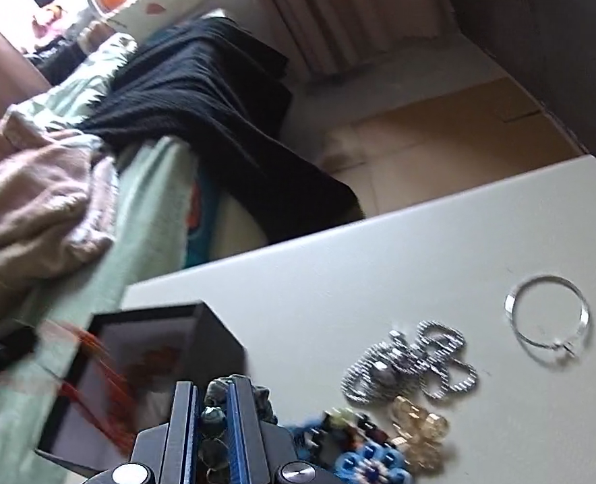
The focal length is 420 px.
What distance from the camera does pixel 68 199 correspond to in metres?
0.478

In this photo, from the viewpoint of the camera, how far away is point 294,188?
857mm

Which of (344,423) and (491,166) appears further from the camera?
(491,166)

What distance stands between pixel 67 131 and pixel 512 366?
70.6 cm

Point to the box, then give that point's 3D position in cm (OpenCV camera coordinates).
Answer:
(203, 323), at (-5.4, 4.7, 23.4)

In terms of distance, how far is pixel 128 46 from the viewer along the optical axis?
4.161 feet

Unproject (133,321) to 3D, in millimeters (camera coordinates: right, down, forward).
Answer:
(-113, 54, 268)

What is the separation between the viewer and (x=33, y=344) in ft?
0.538

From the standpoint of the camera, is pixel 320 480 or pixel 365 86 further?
pixel 365 86

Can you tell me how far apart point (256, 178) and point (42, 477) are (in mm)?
613

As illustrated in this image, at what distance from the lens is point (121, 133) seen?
0.638 meters

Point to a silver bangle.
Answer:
(547,320)

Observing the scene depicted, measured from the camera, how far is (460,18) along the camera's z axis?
133.2cm

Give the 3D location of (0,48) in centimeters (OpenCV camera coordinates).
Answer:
(-121.1, -90.0, 131.8)

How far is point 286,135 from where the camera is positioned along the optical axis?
140.5 centimetres

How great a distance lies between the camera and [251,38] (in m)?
1.103

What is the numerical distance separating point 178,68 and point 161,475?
94.5 centimetres

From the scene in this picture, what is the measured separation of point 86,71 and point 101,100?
289mm

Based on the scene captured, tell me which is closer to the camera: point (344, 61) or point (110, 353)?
point (110, 353)
